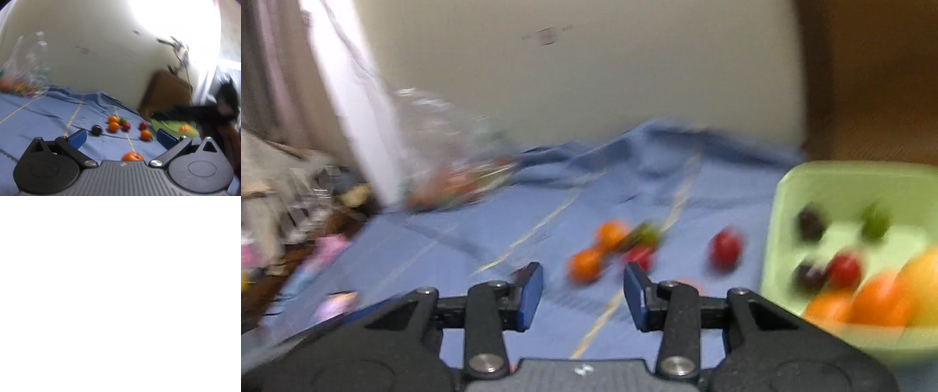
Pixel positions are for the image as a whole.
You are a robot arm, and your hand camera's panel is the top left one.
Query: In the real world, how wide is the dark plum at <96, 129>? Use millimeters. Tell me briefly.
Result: 25 millimeters
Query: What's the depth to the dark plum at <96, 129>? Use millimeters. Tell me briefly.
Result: Roughly 252 millimeters from the viewpoint.
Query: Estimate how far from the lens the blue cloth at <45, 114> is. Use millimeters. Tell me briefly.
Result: About 240 millimeters.
